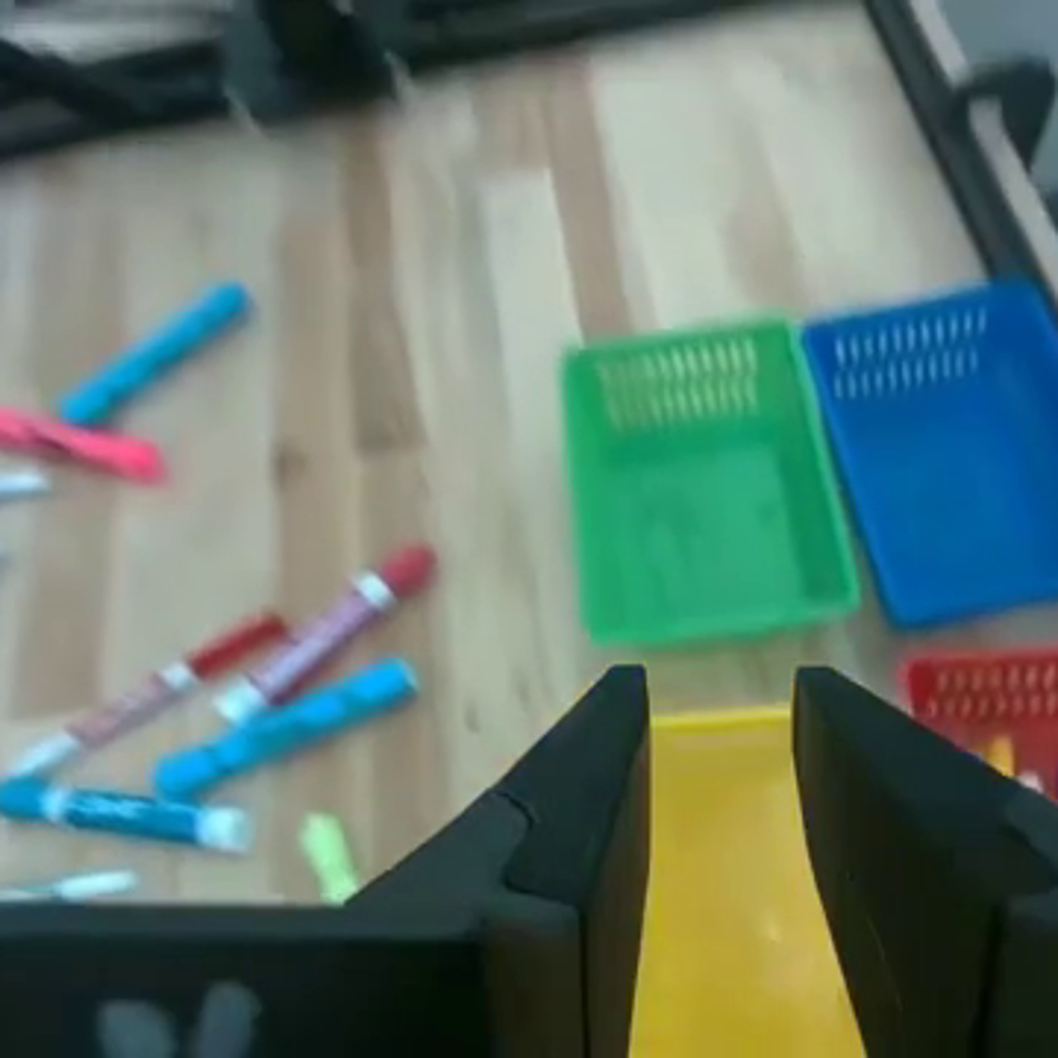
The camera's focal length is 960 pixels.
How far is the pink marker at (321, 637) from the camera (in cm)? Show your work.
Actual size ~ 11.8 cm
Edge pixels: (227, 716), (428, 549)
Apparent size = sqrt((428 - 227)**2 + (716 - 549)**2) = 261 px
Depth = focal length * actual size / apparent size = 960 * 11.8 / 261 = 43.4 cm
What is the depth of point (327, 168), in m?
0.607
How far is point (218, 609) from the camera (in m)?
0.475
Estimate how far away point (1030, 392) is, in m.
0.458
